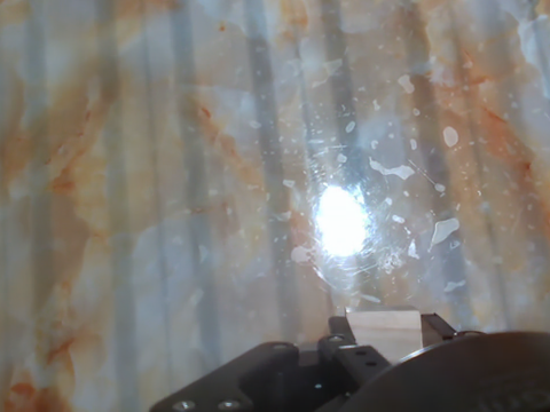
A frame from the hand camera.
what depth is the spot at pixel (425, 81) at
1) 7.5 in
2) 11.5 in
2
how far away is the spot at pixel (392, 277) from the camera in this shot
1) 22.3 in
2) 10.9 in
2
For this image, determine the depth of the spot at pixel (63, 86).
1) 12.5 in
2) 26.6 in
1
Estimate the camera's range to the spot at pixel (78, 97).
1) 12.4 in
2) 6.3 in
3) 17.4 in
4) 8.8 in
1
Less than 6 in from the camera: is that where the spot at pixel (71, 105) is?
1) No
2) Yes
1
